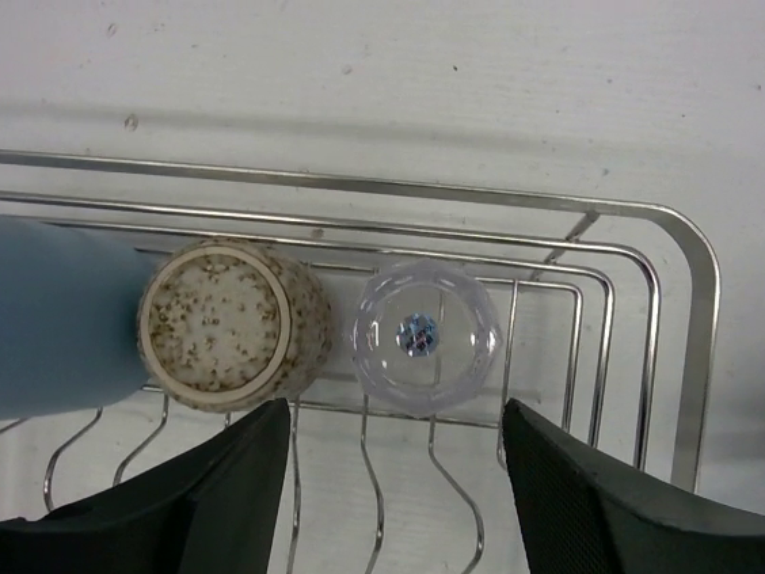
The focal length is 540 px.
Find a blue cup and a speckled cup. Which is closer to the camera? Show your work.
Blue cup: at (48, 296), depth ≈ 16.7 cm
Speckled cup: at (233, 314), depth ≈ 19.9 cm
Depths: 16.7 < 19.9
Answer: blue cup
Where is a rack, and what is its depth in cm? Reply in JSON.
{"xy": [499, 257], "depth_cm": 25.5}
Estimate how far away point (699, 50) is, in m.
0.246
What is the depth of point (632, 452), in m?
0.252
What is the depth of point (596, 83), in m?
0.249
